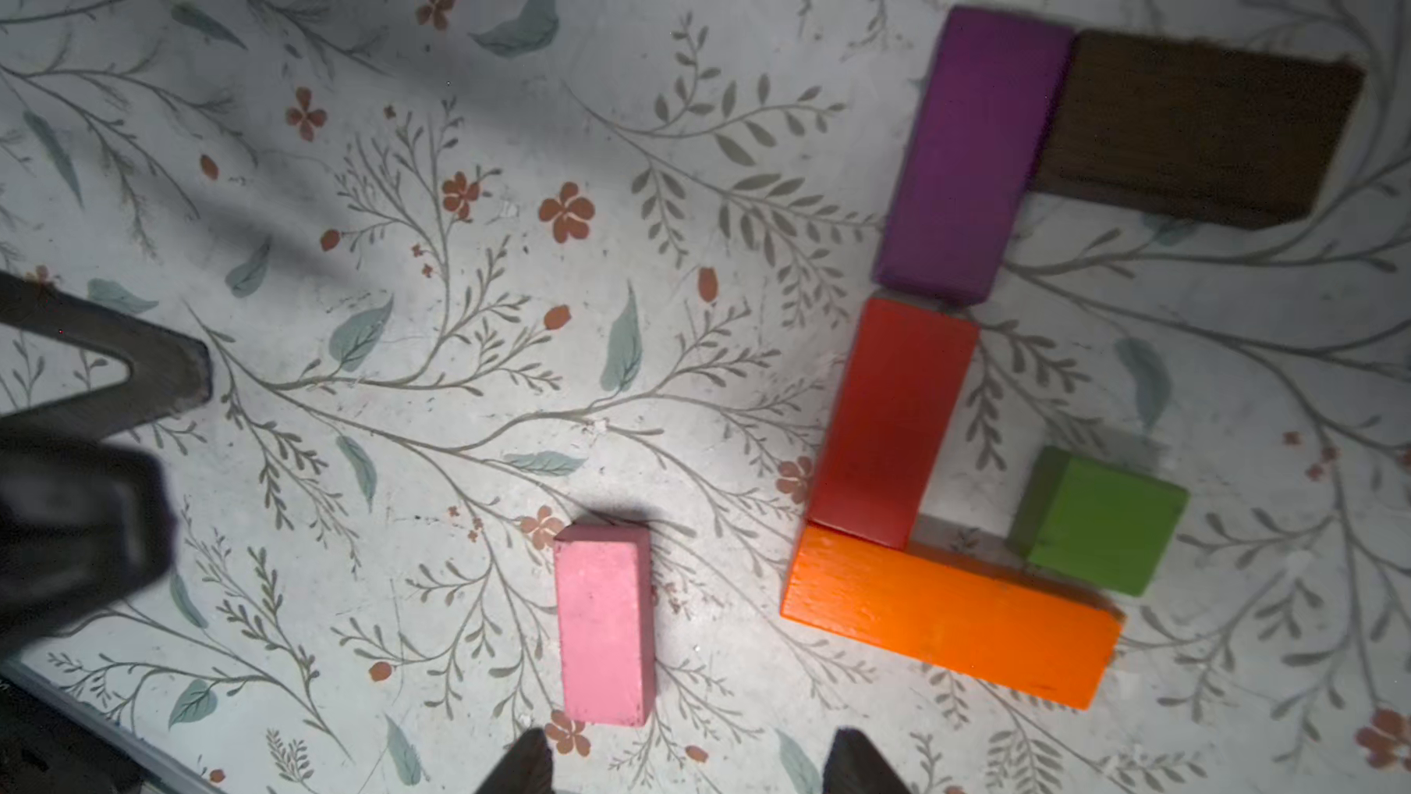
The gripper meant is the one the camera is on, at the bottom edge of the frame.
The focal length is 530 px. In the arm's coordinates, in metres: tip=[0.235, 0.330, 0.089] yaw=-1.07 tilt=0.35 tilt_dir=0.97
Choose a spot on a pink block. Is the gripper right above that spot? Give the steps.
Pink block: pixel (607, 624)
Going straight down, the gripper lands at: (740, 583)
Offset right in the picture ≈ -0.041 m
Offset up in the picture ≈ -0.011 m
Picture right, in the arm's axes = (cos(yaw), sin(yaw)) = (cos(-1.07), sin(-1.07)) = (0.480, -0.877)
Picture up, in the arm's axes = (-sin(yaw), cos(yaw)) = (0.877, 0.480)
Move = offset right × picture right + offset up × picture up = -0.041 × (0.480, -0.877) + (-0.011) × (0.877, 0.480) = (-0.029, 0.031) m
Goal = tip + move = (0.235, 0.330) + (-0.029, 0.031) = (0.206, 0.361) m
Distance to move = √((-0.029)² + 0.031²) = 0.042 m
Lined up (within 0.02 m)? 0.042 ≥ 0.02, so no
